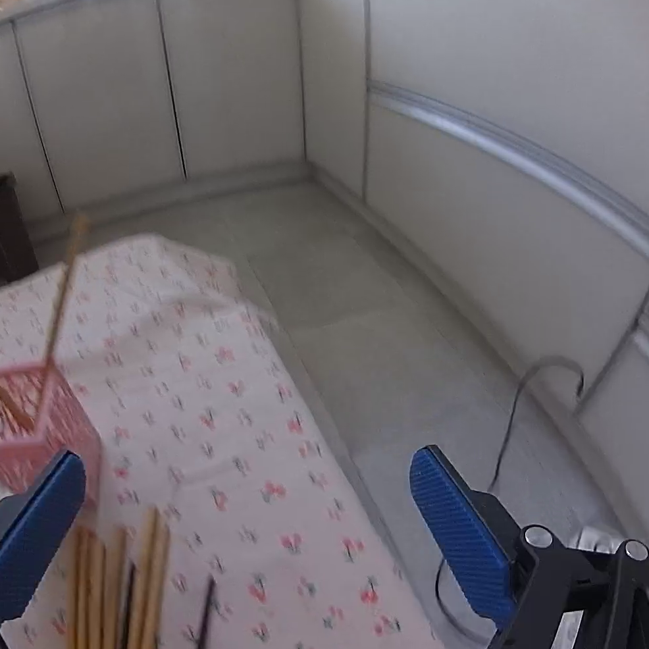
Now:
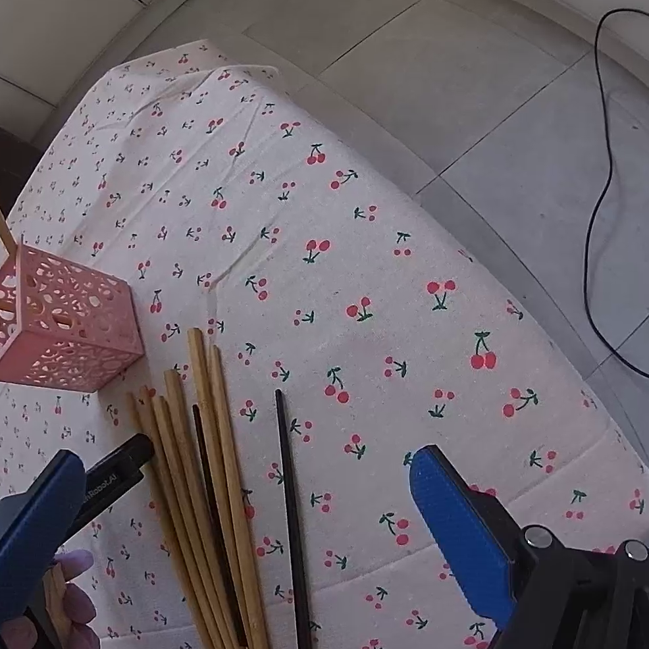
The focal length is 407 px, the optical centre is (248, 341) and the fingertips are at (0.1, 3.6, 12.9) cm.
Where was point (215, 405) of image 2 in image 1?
[152, 569]
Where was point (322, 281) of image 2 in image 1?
[271, 515]
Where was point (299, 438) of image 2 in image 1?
[218, 616]
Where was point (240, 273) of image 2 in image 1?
[207, 482]
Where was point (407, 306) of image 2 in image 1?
[327, 551]
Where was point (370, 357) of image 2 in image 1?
[291, 577]
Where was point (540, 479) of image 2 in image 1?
out of view
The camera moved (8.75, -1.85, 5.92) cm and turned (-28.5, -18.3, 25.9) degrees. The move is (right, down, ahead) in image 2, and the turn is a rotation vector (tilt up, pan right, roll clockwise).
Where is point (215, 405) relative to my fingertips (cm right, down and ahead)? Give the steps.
Match in image 1: (152, 569)
Lens distortion: large, but it mostly cancels out here
Corrected for the turn = (152, 569) rotated by (28.5, 18.3, -25.9) degrees = (339, 340)
Parallax in x = 339 - 215 = 124 px
Pixels from centre = 339 - 248 = 91 px
Depth = (focal length · move right - pixels from centre · move ahead) / parallax = (407 · 8.75 - 91 · 5.92) / 124 = (3561.25 - 538.72) / 124 = 3022.53 / 124 = 24.4 cm
Right of the camera = (x - centre x) · depth / focal length = (215 - 248) · 24.4 / 407 = -2.0 cm
Down from the camera = (y - centre y) · depth / focal length = (405 - 341) · 24.4 / 407 = 3.8 cm
From the fingertips = (right, down, depth) - fingertips = (-2.0, 3.8, 24.4) - (0.1, 3.6, 12.9) = (-2.1, 0.2, 11.5) cm
Is that point where the fingertips would close? no
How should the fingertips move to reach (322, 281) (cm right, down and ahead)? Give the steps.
Match in image 1: (271, 515)
Lens distortion: small
Corrected for the turn = (271, 515) rotated by (28.5, 18.3, -25.9) degrees = (432, 255)
Parallax in x = 432 - 322 = 110 px
Pixels from centre = 432 - 248 = 184 px
Depth = (focal length · move right - pixels from centre · move ahead) / parallax = (407 · 8.75 - 184 · 5.92) / 110 = (3561.25 - 1089.28) / 110 = 2471.97 / 110 = 22.5 cm
Right of the camera = (x - centre x) · depth / focal length = (322 - 248) · 22.5 / 407 = 4.1 cm
Down from the camera = (y - centre y) · depth / focal length = (281 - 341) · 22.5 / 407 = -3.3 cm
From the fingertips = (right, down, depth) - fingertips = (4.1, -3.3, 22.5) - (0.1, 3.6, 12.9) = (4.0, -6.9, 9.6) cm
Is that point where the fingertips would close? no
